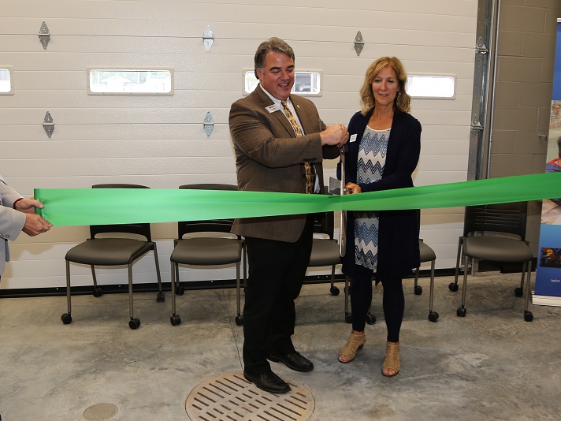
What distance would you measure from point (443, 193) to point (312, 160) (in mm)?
785

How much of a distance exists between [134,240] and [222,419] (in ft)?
6.84

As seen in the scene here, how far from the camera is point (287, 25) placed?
510 cm

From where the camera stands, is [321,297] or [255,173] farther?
[321,297]

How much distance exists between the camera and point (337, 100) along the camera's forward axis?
5327 millimetres

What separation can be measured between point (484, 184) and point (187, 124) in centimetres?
301

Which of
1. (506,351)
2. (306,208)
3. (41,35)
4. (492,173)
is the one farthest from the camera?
(492,173)

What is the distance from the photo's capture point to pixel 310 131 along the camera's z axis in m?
3.25

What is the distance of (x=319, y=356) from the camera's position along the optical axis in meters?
3.83

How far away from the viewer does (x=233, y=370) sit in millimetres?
3629

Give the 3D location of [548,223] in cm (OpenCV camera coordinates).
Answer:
(251, 12, 494)

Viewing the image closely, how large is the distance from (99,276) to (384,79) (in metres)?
3.42

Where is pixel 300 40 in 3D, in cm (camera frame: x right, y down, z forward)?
(20, -166, 515)

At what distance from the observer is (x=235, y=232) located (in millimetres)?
3151

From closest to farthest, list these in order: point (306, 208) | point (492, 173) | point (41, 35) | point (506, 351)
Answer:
point (306, 208)
point (506, 351)
point (41, 35)
point (492, 173)

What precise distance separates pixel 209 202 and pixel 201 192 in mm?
63

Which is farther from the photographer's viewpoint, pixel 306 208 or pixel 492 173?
pixel 492 173

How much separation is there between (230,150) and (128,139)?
0.96m

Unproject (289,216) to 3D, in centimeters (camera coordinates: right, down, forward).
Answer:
(5, 3, 306)

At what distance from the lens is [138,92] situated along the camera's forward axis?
5.00 meters

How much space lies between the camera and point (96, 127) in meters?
5.02

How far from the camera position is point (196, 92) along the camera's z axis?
5085 millimetres

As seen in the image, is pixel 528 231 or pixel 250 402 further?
pixel 528 231
